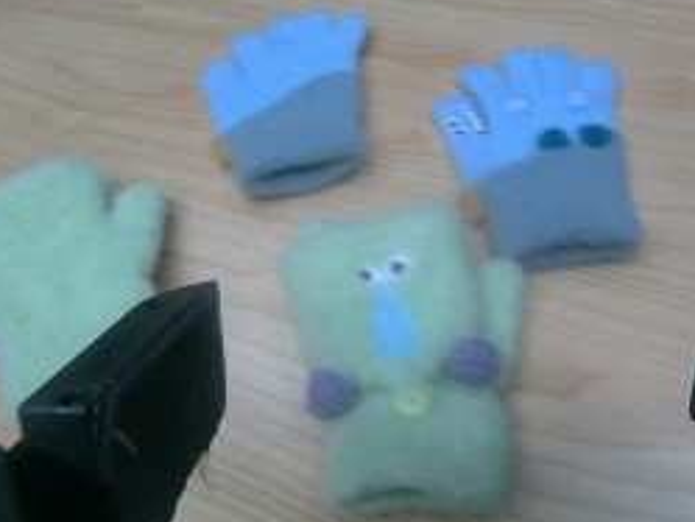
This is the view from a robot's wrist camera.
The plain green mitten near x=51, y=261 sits 235 mm from the camera.
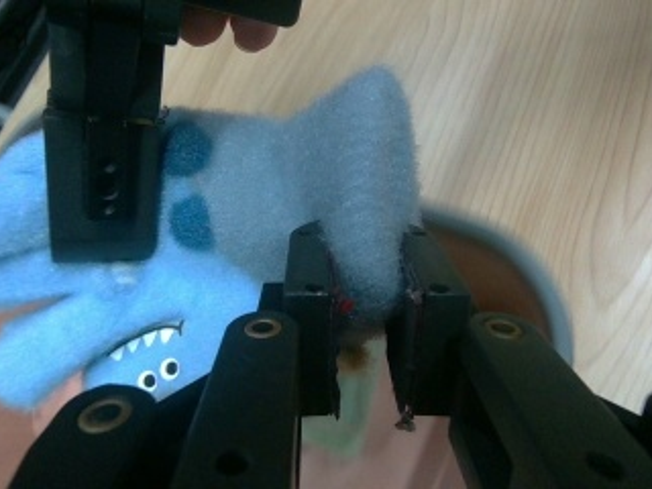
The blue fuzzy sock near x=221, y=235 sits 120 mm from the camera.
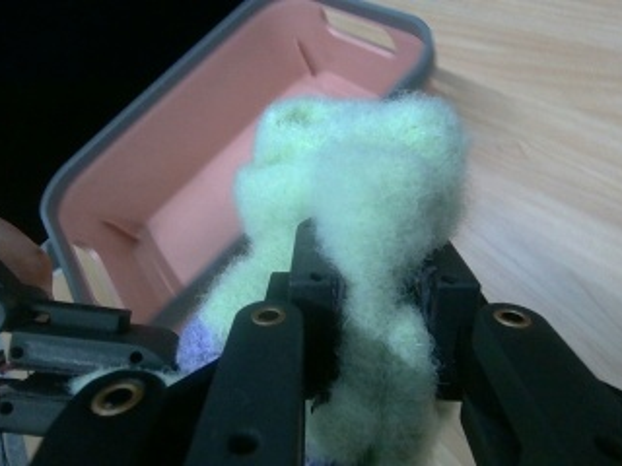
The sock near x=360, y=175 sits 77 mm from the camera.
